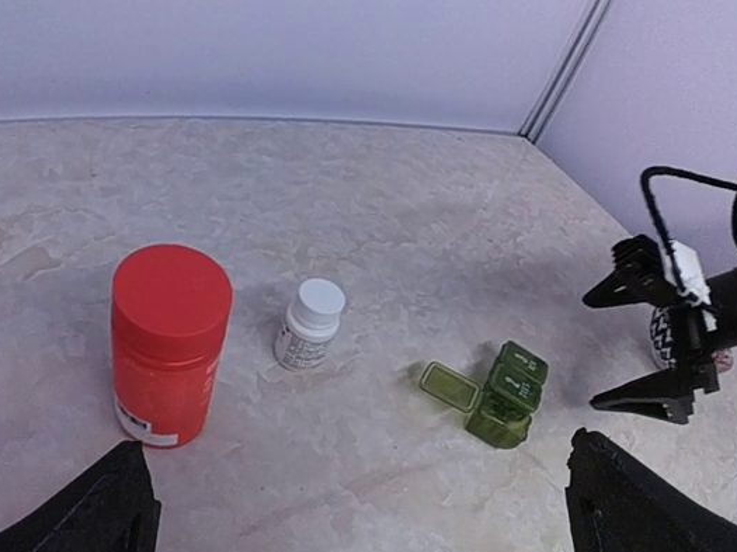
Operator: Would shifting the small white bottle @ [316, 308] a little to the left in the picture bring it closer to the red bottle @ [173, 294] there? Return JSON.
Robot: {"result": "yes"}
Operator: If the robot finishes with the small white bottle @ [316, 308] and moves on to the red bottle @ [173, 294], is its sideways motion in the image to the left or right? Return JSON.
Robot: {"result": "left"}
